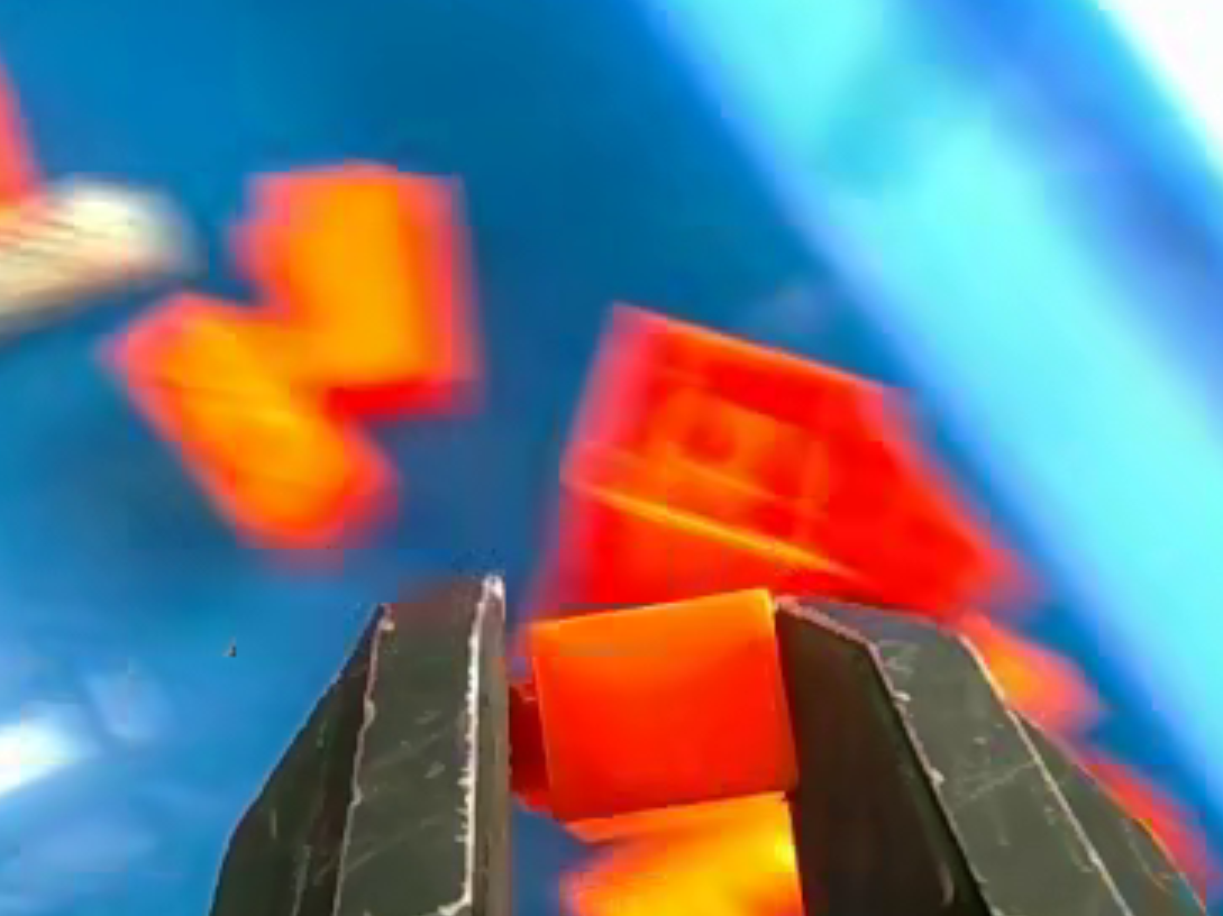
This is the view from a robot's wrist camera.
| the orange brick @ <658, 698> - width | 1.9 centimeters |
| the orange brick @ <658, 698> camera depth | 10.5 centimeters |
